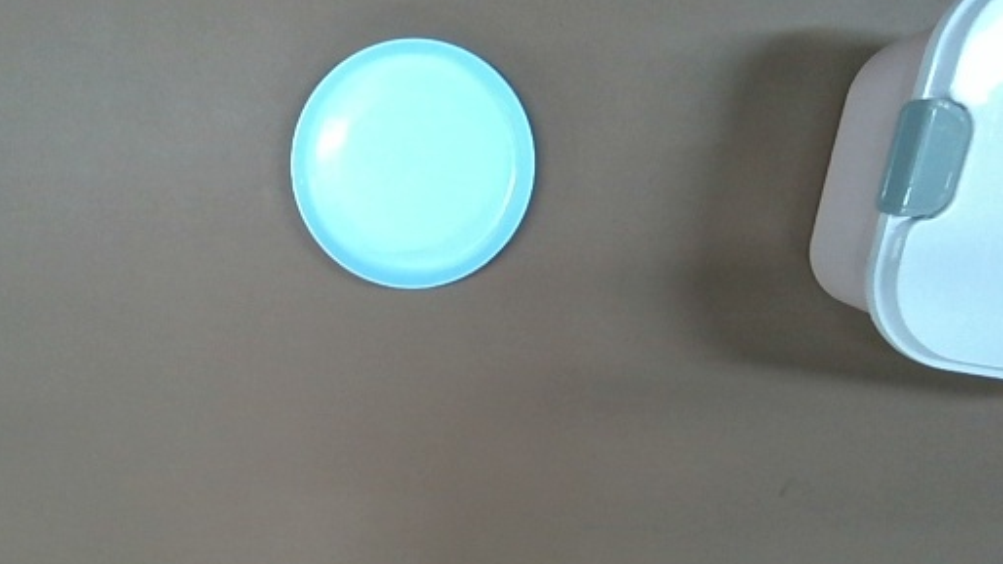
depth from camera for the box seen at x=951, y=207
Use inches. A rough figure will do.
17 in.

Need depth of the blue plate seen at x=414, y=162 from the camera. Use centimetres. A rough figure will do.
Depth: 58 cm.

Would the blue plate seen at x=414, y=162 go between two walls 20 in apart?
Yes.

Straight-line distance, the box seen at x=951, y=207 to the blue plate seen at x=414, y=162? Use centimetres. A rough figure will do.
Approximately 35 cm.

